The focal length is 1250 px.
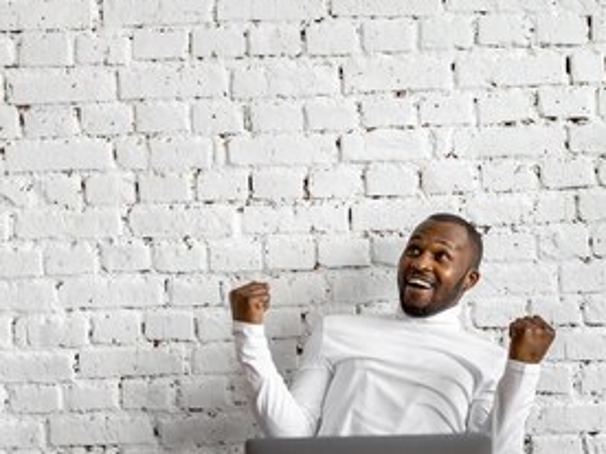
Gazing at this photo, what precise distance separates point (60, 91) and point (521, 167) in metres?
1.09

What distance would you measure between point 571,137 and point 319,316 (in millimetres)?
725

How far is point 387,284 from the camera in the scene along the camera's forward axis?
9.62 feet

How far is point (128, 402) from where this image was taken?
3.01 m

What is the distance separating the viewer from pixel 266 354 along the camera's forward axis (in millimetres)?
2766

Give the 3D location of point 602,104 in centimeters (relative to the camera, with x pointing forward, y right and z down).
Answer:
(283, 69, -28)

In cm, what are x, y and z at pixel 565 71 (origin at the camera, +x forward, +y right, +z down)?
(284, 60, -36)

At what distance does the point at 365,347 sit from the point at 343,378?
0.08m

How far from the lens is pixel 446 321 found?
2778 mm

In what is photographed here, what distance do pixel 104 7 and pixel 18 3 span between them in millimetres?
204

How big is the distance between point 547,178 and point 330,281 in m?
0.56

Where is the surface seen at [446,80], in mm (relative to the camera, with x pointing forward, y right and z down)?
(2877, 333, -341)

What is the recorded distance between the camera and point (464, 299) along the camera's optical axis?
290 cm

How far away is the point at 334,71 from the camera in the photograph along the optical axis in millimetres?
2911

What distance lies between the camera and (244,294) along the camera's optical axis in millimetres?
2750

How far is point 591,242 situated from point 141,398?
1.12 meters

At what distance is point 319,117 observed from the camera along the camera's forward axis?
9.57ft

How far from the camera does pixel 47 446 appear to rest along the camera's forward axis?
3.03 meters
